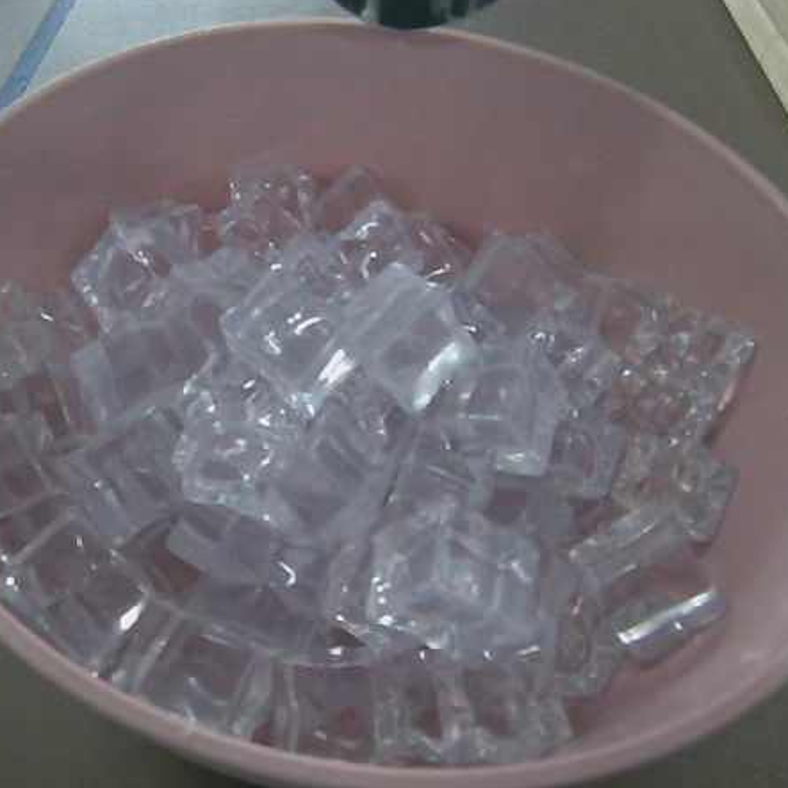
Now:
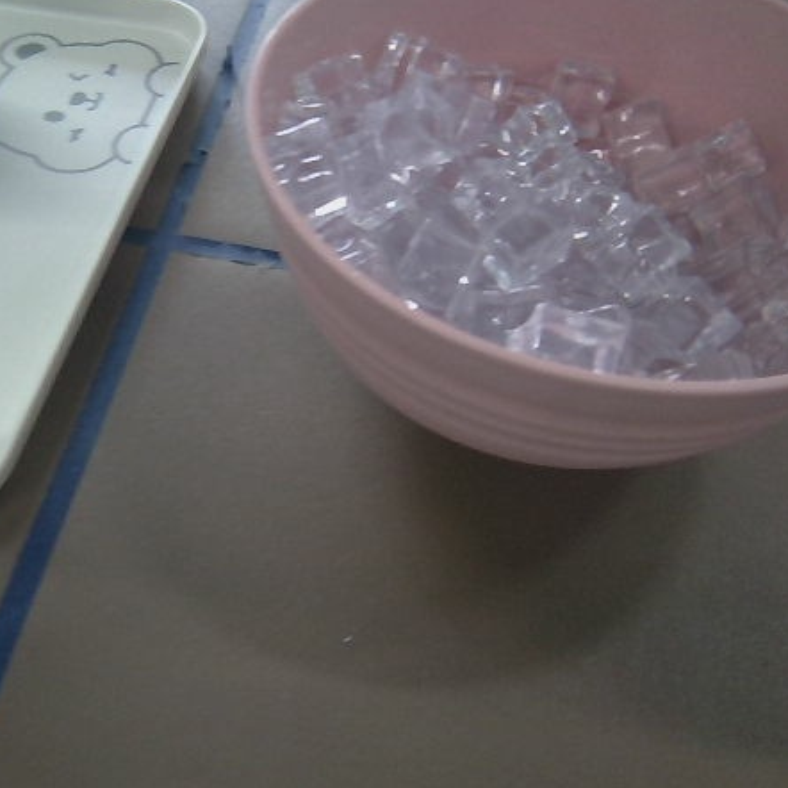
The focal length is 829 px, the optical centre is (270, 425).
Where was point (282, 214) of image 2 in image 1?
moved
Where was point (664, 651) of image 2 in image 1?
out of view
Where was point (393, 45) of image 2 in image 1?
moved
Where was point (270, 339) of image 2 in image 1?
out of view
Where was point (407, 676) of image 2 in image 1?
out of view
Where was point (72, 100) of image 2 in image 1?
out of view
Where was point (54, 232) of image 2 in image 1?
out of view
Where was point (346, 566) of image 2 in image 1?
out of view
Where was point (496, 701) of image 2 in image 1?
out of view
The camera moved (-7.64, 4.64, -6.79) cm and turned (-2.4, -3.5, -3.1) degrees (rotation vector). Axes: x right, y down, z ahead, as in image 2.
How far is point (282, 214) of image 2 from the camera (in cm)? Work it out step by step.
Same point in image 1: it moved, so can't triangulate
Depth by eye ≈ 21.2 cm
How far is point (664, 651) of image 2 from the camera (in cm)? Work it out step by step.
Same point in image 1: out of view, so can't triangulate
Depth by eye ≈ 24.7 cm
